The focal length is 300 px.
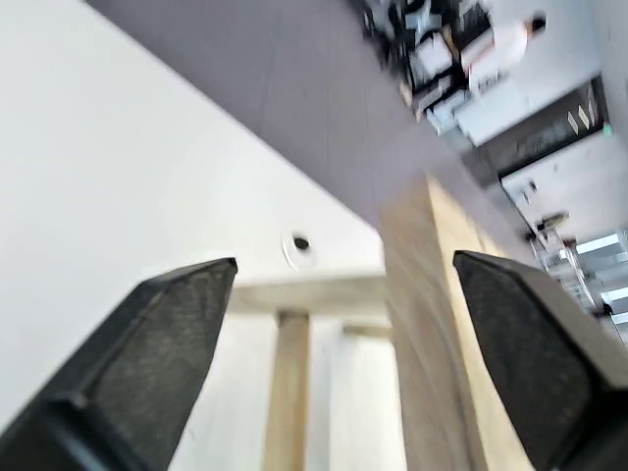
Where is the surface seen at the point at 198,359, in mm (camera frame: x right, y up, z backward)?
(-35, -28, -78)

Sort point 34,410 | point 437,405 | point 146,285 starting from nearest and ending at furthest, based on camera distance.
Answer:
point 34,410
point 146,285
point 437,405

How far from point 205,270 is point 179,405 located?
0.03 metres

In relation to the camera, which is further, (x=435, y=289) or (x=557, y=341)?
(x=435, y=289)

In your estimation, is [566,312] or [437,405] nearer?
[566,312]

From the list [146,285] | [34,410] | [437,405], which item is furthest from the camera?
[437,405]

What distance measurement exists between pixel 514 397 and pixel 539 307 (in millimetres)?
24

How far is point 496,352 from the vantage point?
0.08m

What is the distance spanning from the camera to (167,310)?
6.4 centimetres

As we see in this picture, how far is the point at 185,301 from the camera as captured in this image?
7.1 cm

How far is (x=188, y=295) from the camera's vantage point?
73 millimetres

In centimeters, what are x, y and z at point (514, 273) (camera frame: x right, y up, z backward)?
(4.3, -0.5, -7.0)

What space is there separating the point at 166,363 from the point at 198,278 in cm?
2.2

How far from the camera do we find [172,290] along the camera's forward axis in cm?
6.6

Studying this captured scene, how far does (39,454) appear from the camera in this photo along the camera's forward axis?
41mm

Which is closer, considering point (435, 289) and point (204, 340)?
point (204, 340)

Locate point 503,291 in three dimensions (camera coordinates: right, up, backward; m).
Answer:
(0.041, -0.010, -0.072)

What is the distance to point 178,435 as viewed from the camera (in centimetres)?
6.8

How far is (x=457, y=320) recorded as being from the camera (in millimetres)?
101

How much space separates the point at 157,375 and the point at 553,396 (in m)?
0.08

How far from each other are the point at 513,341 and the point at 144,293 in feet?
0.27

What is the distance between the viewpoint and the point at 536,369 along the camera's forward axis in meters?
0.06

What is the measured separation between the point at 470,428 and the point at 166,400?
0.08 metres
